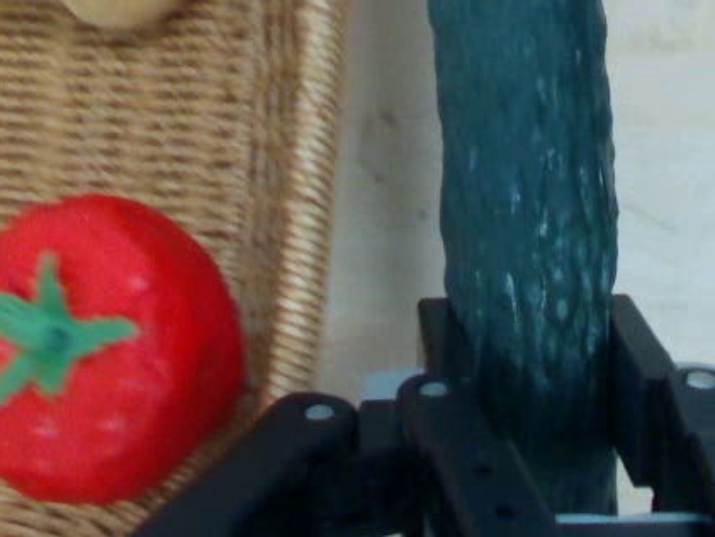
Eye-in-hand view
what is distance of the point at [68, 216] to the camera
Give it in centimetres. 26 cm
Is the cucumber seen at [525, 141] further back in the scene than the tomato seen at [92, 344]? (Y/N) N
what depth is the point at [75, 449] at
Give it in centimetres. 25 cm
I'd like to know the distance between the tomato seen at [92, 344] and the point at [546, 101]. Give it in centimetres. 13 cm
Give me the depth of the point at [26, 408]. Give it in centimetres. 25 cm
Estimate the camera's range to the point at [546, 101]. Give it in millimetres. 175 mm
